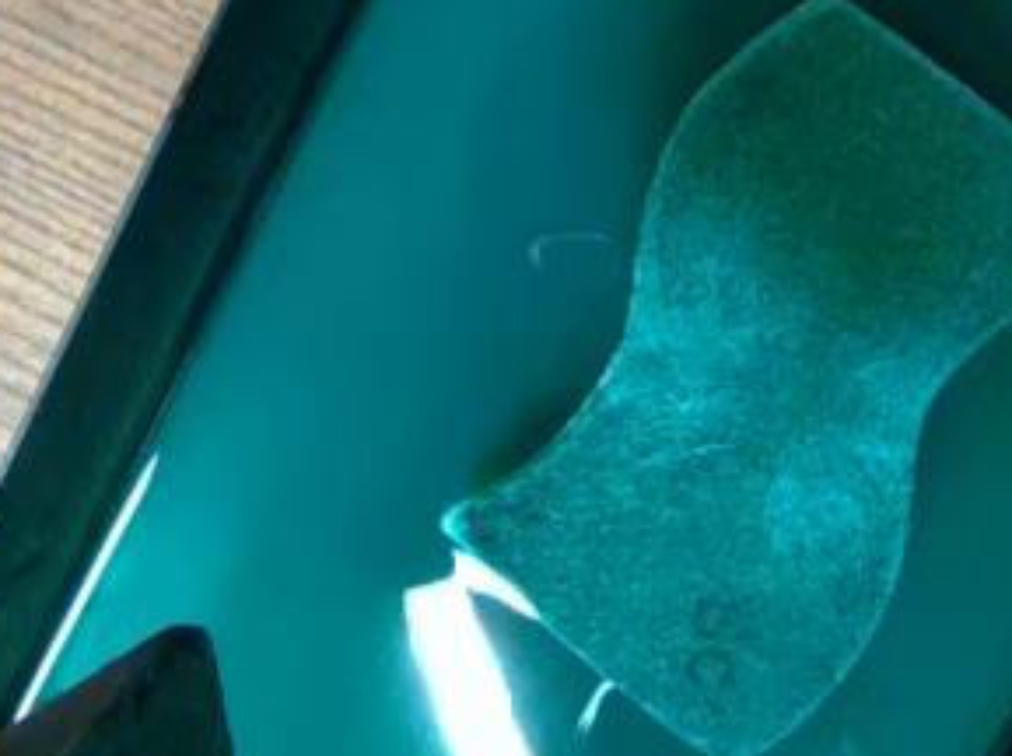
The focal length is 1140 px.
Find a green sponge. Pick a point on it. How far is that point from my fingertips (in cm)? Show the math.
Where the fingertips would meet: at (619, 696), depth ≈ 9.5 cm
Green sponge: at (870, 222), depth ≈ 18.7 cm
Forward = object depth − fingertip depth = 18.7 − 9.5 = 9.2 cm
Right of the fingertips ≈ 4.0 cm
Down from the fingertips ≈ -4.6 cm
Distance = √(forward² + right² + down²) = √(9.2² + 4.0² + (-4.6)²) = 11.0 cm
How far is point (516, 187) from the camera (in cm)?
21.9
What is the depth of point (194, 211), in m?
0.22
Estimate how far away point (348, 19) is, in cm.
22.0
